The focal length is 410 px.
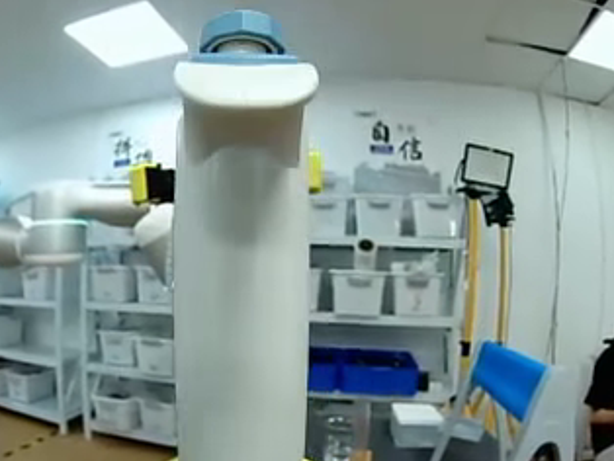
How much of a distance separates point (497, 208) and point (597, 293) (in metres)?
1.193

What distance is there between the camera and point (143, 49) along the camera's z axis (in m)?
2.379

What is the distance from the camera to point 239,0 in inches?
81.03

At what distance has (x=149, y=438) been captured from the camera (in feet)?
7.257

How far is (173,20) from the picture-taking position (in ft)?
7.161

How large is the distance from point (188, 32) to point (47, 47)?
0.963 meters

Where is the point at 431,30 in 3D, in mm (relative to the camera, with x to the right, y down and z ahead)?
(786, -1250, 2252)

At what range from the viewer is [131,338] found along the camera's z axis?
2349 millimetres

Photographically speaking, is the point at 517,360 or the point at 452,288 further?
the point at 452,288

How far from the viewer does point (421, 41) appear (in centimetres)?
239.5

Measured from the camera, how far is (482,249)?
2.596 metres

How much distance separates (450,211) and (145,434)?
226.5 cm

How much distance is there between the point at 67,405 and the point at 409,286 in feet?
8.135

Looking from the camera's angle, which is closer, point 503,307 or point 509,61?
point 503,307

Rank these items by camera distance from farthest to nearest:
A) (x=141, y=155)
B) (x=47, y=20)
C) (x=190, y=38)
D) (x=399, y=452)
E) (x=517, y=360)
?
1. (x=141, y=155)
2. (x=190, y=38)
3. (x=47, y=20)
4. (x=399, y=452)
5. (x=517, y=360)

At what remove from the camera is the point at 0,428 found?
2.129 m

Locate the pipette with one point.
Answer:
(239,346)

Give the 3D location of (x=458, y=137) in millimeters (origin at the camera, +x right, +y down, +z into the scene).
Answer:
(1081, -690, 2767)
